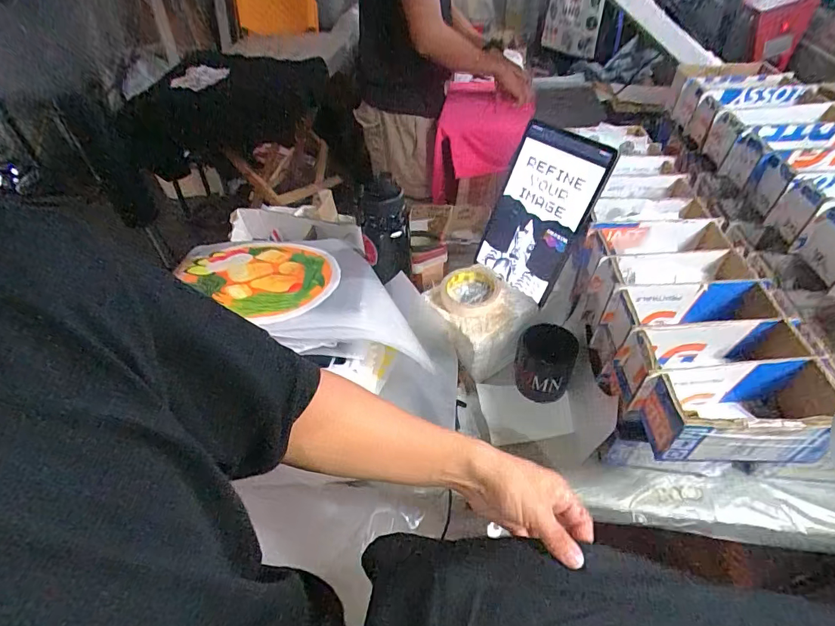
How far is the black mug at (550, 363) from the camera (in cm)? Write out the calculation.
Edge pixels: (545, 323), (545, 403)
True size ≈ 12.2 cm
Size in the image = 403 - 323 = 80 px
Focal length ≈ 440 px
Distance from the camera = focal length · true size / size in the image = 440 · 12.2 / 80 = 67.1 cm
